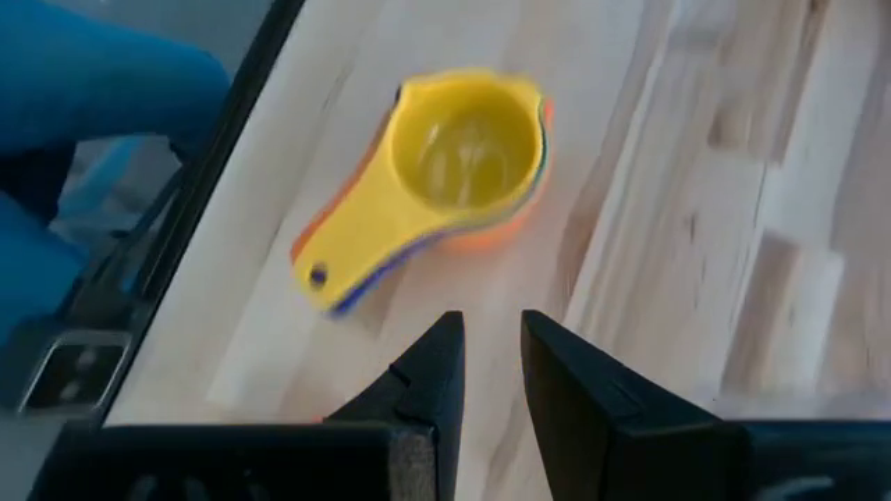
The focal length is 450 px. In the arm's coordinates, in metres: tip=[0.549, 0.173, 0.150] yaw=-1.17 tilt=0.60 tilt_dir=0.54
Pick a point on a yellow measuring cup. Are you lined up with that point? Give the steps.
Yellow measuring cup: at (447, 181)
Where the gripper would land if lowered vertically: (499, 347)
Error right in the picture ~ -0.025 m
Error up in the picture ~ 0.084 m
Picture right, in the arm's axes = (cos(yaw), sin(yaw)) = (cos(-1.17), sin(-1.17)) = (0.390, -0.921)
Picture up, in the arm's axes = (-sin(yaw), cos(yaw)) = (0.921, 0.390)
Move = error right * picture right + error up * picture up = -0.025 * (0.390, -0.921) + 0.084 * (0.921, 0.390) = (0.068, 0.056) m
Target = tip + move = (0.549, 0.173) + (0.068, 0.056) = (0.617, 0.229) m
Distance to move = sqrt(0.068**2 + 0.056**2) = 0.088 m
Lined up (within 0.02 m)? 0.088 >= 0.02, so no
